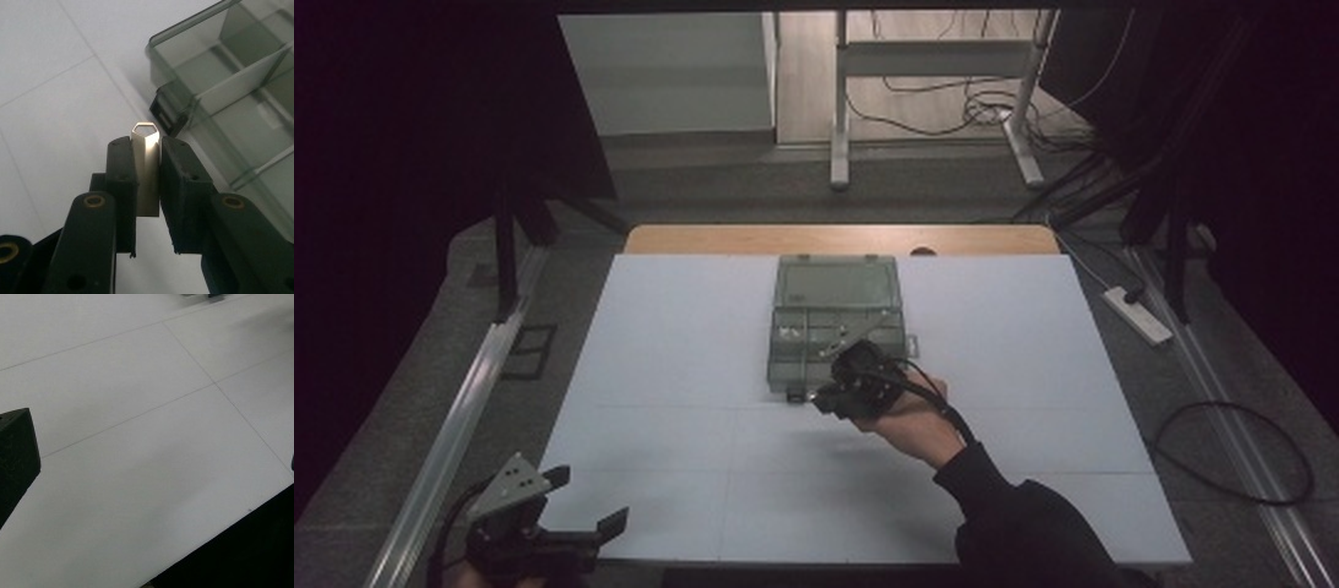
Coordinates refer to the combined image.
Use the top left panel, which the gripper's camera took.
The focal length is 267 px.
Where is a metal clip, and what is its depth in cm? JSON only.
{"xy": [145, 166], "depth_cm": 9.1}
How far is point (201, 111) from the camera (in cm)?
14.2
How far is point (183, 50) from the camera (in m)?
0.187
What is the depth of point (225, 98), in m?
0.166
